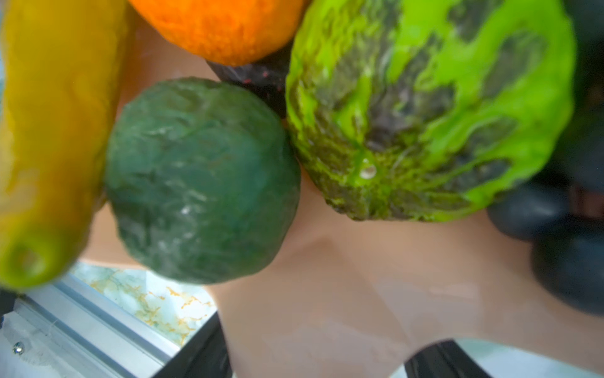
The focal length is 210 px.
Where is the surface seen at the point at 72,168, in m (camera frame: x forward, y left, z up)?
(0.062, 0.072, 0.004)

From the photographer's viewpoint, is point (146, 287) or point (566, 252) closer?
point (566, 252)

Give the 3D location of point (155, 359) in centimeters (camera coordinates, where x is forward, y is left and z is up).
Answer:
(15.7, 12.1, -12.2)

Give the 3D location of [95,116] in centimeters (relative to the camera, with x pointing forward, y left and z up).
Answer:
(6.8, 7.2, 2.0)

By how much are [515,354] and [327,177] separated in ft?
0.428

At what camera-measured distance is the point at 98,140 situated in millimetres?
68

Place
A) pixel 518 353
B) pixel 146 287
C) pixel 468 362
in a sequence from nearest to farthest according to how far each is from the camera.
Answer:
pixel 468 362 → pixel 518 353 → pixel 146 287

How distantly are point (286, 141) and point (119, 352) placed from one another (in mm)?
219

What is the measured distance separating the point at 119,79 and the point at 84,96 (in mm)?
15

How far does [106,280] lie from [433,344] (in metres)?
0.226

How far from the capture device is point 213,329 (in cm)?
7.3

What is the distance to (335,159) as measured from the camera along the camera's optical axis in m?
0.061

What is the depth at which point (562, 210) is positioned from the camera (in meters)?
0.062

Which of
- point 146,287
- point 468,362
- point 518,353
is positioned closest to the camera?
point 468,362

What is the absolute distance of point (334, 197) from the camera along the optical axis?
0.068m

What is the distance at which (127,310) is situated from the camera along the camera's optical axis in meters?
0.161

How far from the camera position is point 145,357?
0.159 metres

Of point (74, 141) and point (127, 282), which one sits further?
point (127, 282)

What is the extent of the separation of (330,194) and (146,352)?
0.652 feet

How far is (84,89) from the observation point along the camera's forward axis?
0.218ft

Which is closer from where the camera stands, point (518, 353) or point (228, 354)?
point (228, 354)

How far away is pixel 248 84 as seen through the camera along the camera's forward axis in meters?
0.076

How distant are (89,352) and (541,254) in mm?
296
